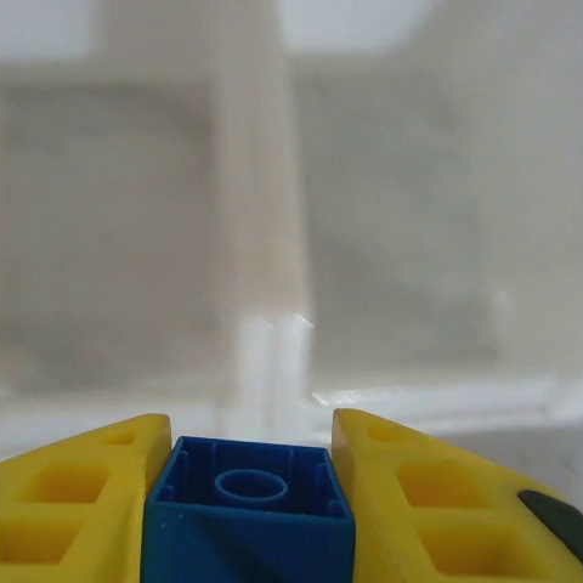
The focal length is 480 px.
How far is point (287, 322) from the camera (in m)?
0.13
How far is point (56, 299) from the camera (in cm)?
20.7
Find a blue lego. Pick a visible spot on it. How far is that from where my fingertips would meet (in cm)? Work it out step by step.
Where the fingertips would meet: pixel (247, 437), depth ~ 9.5 cm
Blue lego: pixel (239, 510), depth ~ 6.7 cm
Ahead = object depth - fingertip depth = 6.7 - 9.5 = -2.8 cm
Right of the fingertips ~ -0.1 cm
Down from the fingertips ~ 0.2 cm
Total distance = sqrt(ahead**2 + right**2 + down**2) = sqrt((-2.8)**2 + (-0.1)**2 + 0.2**2) = 2.8 cm
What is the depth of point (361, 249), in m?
0.22
